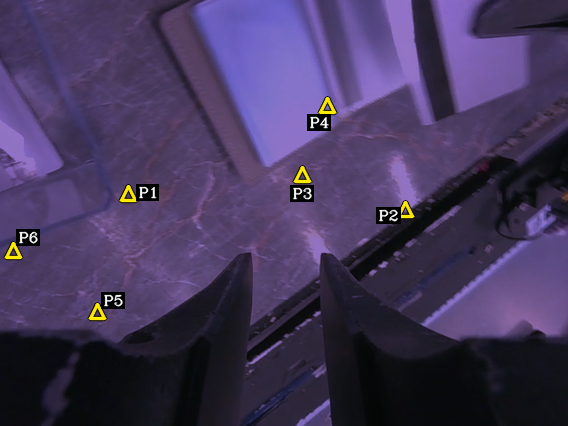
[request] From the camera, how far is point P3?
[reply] Roughly 0.271 m.
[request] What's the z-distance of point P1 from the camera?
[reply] That's 0.224 m.
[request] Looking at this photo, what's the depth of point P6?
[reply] It's about 0.210 m away.
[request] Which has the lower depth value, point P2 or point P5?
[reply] It looks like point P5 is nearer.
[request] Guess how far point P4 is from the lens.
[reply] Looks like 0.245 m.
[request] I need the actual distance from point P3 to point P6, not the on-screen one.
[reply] Around 0.177 m, point to point.
